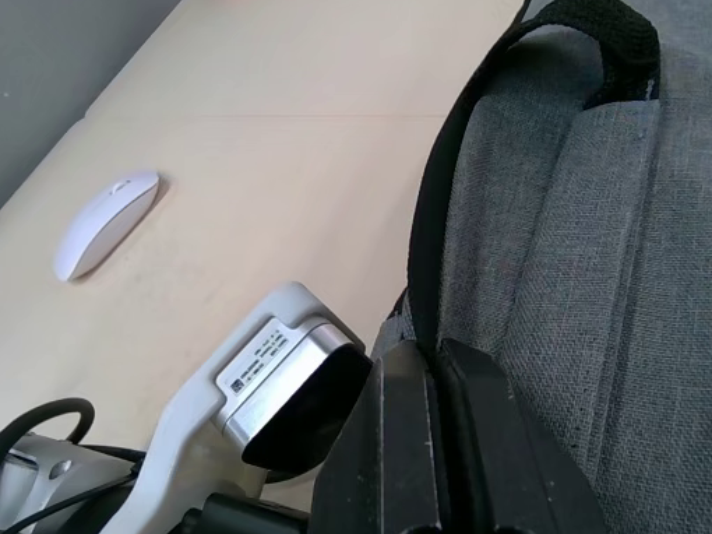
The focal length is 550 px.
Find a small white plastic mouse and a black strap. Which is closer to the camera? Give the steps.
Small white plastic mouse: at (115, 213), depth: about 42.6 cm
Black strap: at (626, 38), depth: about 12.3 cm
Compare the depths: 12.3 < 42.6
Closer: black strap
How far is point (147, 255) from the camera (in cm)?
40.1
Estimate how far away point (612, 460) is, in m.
0.09
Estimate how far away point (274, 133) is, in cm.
41.2
